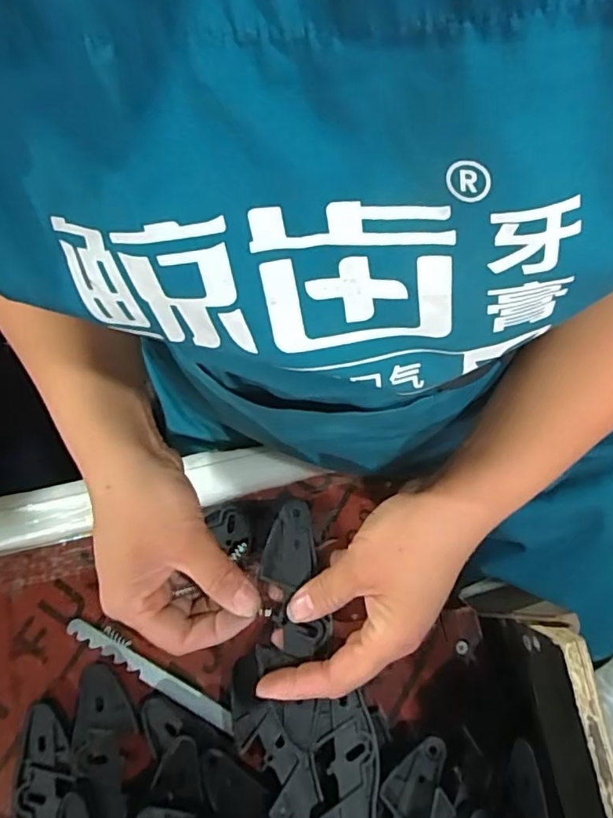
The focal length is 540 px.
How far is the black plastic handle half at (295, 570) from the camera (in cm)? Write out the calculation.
Endpoints: (282, 501), (310, 657)
Actual size: about 9.4 cm
Size in pixels = sqrt((310 - 282)^2 + (657 - 501)^2) = 158 px
Depth = focal length * actual size / size in pixels = 540 * 9.4 / 158 = 32.1 cm
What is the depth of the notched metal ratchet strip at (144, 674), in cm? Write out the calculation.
Endpoints: (71, 620), (232, 724)
Actual size: about 13.9 cm
Size in pixels = sqrt((232 - 71)^2 + (724 - 620)^2) = 192 px
Depth = focal length * actual size / size in pixels = 540 * 13.9 / 192 = 39.1 cm
